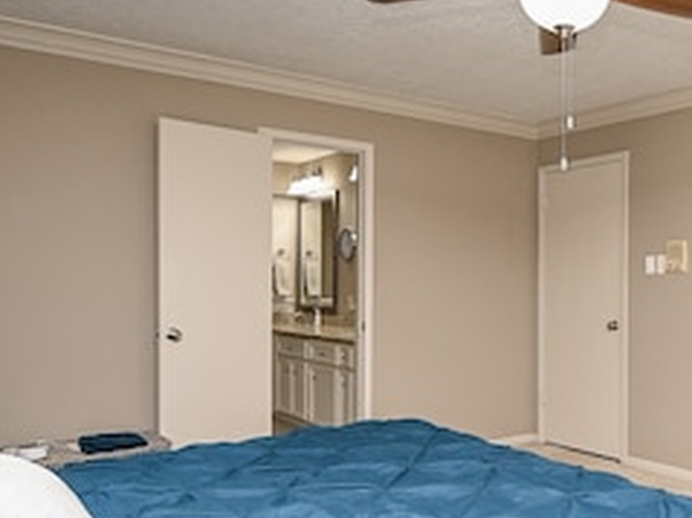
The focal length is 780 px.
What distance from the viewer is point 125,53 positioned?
15.1 ft

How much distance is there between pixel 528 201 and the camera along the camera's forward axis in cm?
575

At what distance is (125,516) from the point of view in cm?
208

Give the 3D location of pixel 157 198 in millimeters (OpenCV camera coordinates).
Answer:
(-912, -310, 4629)

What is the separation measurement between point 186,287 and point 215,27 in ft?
4.51

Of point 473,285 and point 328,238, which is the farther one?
point 328,238

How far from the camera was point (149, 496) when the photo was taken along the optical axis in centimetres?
223

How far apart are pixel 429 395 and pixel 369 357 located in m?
0.53

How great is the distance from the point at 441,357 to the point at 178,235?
188 cm

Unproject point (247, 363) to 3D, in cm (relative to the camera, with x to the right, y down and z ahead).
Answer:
(-49, 60, 475)

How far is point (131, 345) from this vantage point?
181 inches

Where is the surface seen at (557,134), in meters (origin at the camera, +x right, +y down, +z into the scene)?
(1.56, -0.92, 5.57)

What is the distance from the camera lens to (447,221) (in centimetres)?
546

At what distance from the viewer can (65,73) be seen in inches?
178

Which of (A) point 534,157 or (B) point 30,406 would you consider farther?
(A) point 534,157

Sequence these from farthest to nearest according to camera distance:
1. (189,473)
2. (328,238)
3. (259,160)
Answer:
(328,238), (259,160), (189,473)

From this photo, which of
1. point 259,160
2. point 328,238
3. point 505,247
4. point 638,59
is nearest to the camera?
point 638,59

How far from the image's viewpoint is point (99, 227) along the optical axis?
456cm

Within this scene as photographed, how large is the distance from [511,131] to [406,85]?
1145 mm

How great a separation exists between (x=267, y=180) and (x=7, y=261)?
130 centimetres

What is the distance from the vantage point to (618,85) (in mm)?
4497

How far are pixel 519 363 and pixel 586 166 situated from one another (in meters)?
1.54

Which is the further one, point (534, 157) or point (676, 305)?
point (534, 157)
